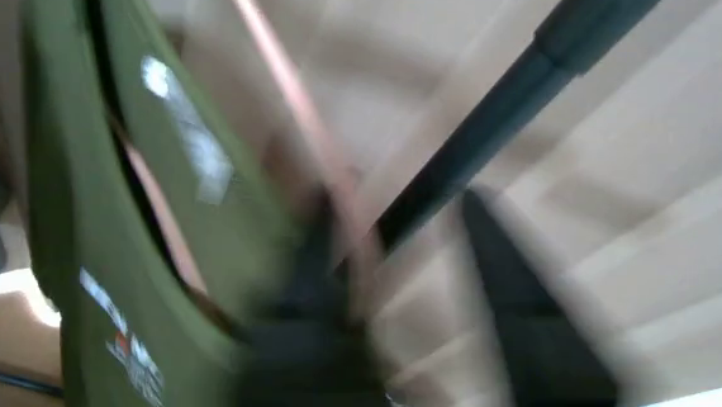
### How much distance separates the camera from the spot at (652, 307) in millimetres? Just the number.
587

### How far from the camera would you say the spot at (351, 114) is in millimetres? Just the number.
435

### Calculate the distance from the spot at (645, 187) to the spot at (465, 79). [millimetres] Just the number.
249

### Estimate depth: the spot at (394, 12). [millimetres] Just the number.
351

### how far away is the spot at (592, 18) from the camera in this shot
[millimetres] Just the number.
123

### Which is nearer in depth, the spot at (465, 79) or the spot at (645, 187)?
spot at (465, 79)

